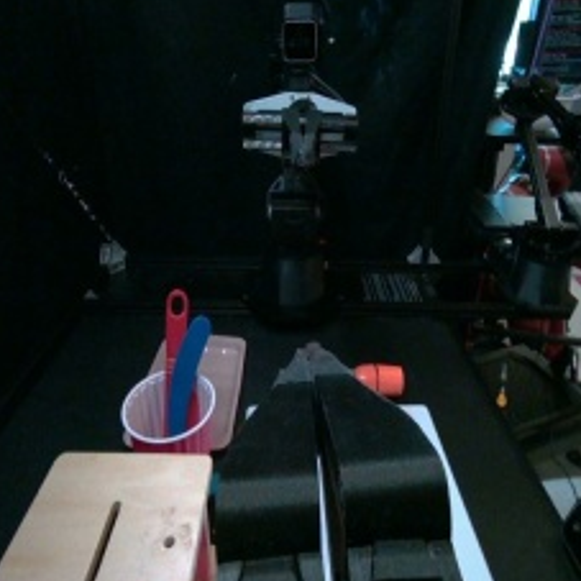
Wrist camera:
I need to know if pixel (290, 270) is closer than 200 cm to the camera.
Answer:
yes
farther from camera: pixel (392, 487) or pixel (234, 382)? Use a full sentence.
Answer:
Of the two, pixel (392, 487) and pixel (234, 382), the farther is pixel (234, 382).
Note to self: check how much farther pixel (246, 165) is from the camera than pixel (221, 362). I need it in cm. A rough figure will do. Use a full sentence.
Answer:
Along the optical axis, pixel (246, 165) is offset behind pixel (221, 362) by 23 cm.
